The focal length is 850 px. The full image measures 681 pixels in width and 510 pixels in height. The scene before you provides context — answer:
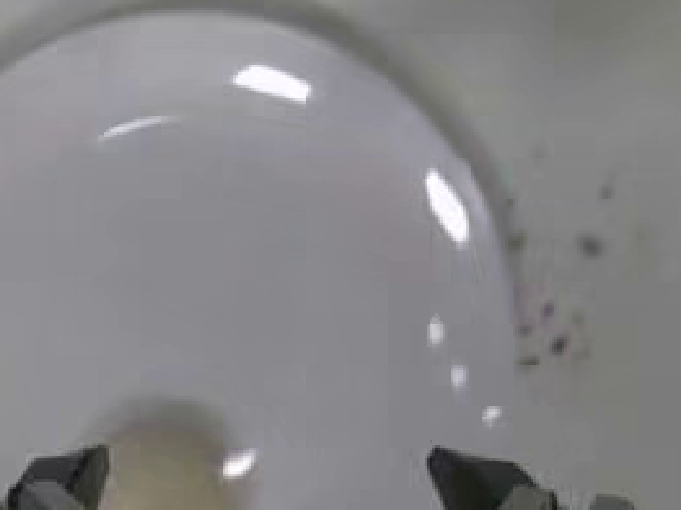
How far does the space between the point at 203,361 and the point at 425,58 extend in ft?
0.63

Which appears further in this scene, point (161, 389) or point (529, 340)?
point (529, 340)

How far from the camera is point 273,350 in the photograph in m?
0.43

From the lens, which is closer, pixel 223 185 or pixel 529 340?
pixel 223 185

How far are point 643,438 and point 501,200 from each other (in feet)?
0.51

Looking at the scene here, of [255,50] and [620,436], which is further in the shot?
[620,436]

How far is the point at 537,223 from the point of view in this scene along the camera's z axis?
46.6cm

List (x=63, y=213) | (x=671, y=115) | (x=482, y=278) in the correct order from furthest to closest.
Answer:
(x=671, y=115) → (x=482, y=278) → (x=63, y=213)

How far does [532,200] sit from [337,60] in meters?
0.13

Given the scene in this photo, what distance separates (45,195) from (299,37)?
142 millimetres

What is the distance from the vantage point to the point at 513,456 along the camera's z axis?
46.9 cm

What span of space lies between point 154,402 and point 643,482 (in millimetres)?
274

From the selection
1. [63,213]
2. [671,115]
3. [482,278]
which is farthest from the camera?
[671,115]

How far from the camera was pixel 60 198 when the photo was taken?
0.39m

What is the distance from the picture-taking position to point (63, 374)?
0.40 metres

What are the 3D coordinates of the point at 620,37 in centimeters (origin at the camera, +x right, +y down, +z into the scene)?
(14.6, -11.5, 47.3)

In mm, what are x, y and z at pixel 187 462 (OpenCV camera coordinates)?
(-77, 103, 415)

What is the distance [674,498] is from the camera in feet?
1.62

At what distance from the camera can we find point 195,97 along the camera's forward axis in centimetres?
40.2

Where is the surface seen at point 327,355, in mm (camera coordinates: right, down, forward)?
(-8, 51, 434)

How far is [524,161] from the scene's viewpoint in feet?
1.52

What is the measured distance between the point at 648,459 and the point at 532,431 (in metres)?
0.07

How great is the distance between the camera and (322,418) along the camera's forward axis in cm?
43.5
